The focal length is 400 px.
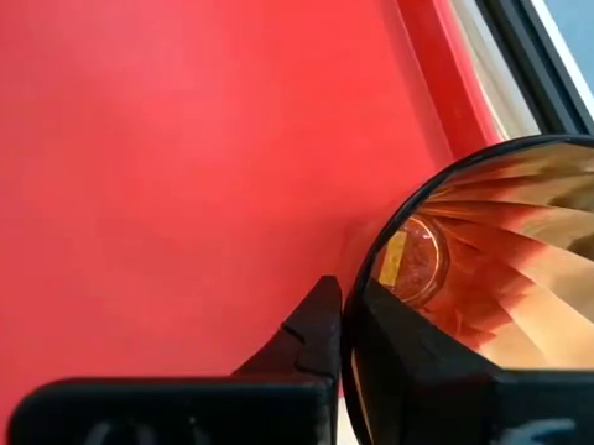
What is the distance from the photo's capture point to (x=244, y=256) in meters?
0.241

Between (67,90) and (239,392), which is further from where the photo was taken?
(67,90)

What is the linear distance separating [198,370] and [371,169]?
0.514 ft

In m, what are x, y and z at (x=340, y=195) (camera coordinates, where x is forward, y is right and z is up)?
(0.247, 0.027, 0.016)

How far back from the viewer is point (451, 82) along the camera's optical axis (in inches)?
9.60

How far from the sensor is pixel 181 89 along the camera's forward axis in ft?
0.822

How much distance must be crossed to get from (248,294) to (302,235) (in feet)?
0.157

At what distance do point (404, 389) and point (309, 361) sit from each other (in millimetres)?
15

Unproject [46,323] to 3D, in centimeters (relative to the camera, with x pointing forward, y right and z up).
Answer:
(23.0, -14.2, -5.7)

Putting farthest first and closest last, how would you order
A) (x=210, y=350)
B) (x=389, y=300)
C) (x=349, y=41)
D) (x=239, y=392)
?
(x=349, y=41), (x=210, y=350), (x=389, y=300), (x=239, y=392)

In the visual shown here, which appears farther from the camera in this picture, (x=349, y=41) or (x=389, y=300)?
(x=349, y=41)

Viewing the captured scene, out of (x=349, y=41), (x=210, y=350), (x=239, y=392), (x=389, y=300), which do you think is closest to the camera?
(x=239, y=392)

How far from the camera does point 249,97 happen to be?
0.255 metres

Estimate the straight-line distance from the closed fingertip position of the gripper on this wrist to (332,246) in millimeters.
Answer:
134

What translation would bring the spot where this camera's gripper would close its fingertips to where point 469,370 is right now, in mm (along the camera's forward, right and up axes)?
(-50, 12, -3)

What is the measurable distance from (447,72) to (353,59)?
0.059m

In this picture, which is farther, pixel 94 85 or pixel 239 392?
pixel 94 85

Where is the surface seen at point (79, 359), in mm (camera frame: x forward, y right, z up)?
(227, -122, -77)

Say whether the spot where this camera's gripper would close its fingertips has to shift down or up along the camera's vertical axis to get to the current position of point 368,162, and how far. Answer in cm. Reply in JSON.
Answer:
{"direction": "up", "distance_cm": 5.6}

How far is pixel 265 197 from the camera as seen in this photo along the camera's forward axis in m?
0.246

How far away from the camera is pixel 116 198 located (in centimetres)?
24.4

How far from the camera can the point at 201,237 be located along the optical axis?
242 millimetres

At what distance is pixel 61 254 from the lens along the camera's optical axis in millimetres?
237

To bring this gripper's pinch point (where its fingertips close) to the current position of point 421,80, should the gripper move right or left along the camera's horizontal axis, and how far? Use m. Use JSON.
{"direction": "right", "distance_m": 0.067}

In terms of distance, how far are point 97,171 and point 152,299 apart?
0.085 m

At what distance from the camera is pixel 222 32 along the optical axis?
0.853ft

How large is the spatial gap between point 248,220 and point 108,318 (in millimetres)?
99
